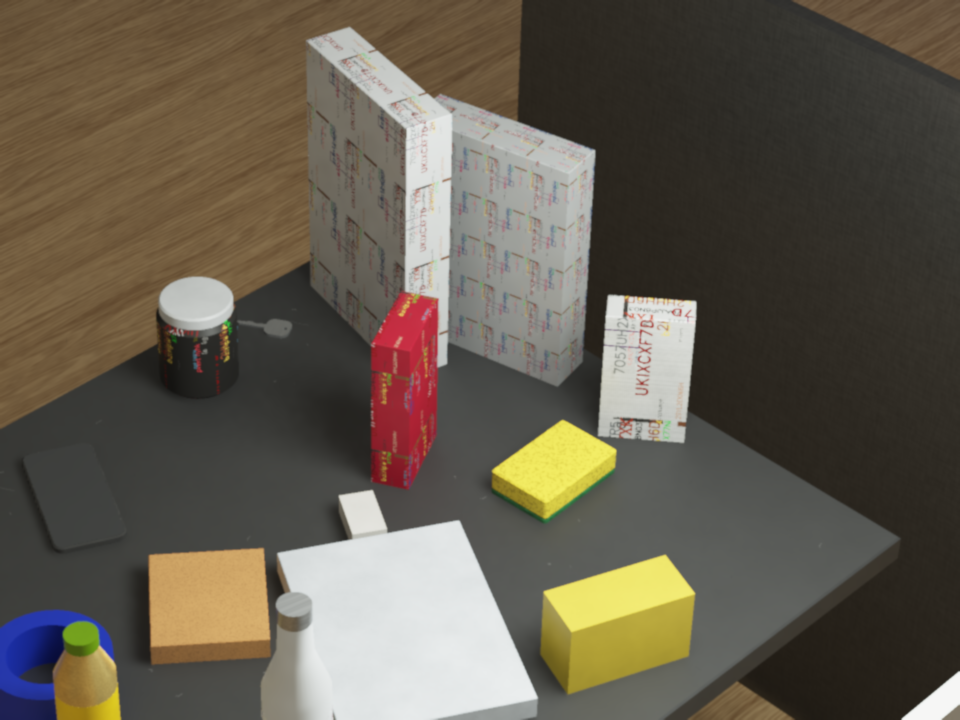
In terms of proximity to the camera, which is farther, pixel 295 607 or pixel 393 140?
pixel 393 140

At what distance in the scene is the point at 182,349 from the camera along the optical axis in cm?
267.6

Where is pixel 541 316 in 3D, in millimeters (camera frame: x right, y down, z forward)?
(64, -45, 2710)

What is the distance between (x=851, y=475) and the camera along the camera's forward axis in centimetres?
295.8

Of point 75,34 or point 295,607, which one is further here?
point 75,34

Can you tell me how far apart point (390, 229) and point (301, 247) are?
4.411 feet

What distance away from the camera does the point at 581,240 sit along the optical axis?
8.760ft

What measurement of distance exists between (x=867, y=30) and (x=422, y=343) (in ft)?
7.247

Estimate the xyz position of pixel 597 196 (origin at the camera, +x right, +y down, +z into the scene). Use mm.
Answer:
(138, -192, 3064)

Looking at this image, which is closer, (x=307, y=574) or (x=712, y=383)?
(x=307, y=574)

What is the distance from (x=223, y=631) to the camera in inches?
94.97

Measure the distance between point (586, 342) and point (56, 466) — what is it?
81.4cm

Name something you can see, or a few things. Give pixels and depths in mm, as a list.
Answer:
- box (404, 389): 2537 mm
- bottle (296, 667): 2163 mm

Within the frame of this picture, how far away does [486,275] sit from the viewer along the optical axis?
2.723 metres

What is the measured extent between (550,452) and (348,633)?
0.323 m

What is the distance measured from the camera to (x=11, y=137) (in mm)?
4220

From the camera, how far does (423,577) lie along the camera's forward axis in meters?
2.476

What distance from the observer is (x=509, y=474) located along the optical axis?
259.0 cm
